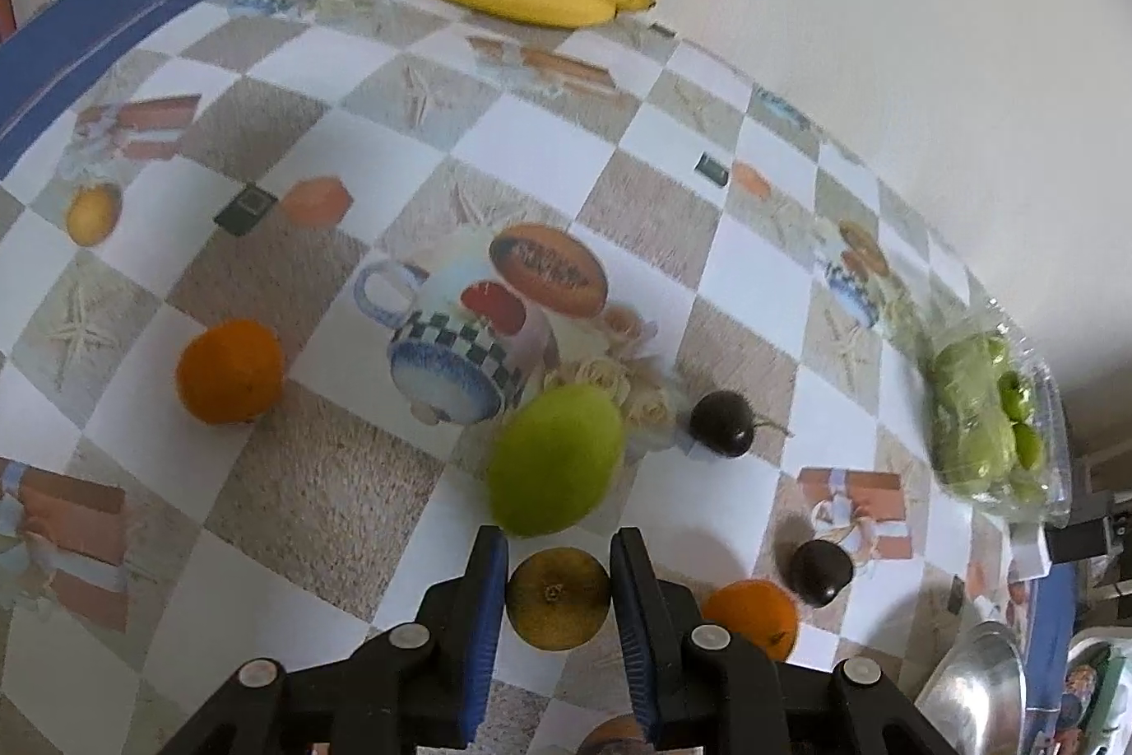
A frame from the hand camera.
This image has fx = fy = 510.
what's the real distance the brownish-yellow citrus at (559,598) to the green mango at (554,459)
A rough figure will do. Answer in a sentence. The distance from the brownish-yellow citrus to the green mango is 46 mm.
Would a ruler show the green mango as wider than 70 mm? no
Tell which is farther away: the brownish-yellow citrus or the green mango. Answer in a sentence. Measured from the camera, the farther of the brownish-yellow citrus and the green mango is the green mango.
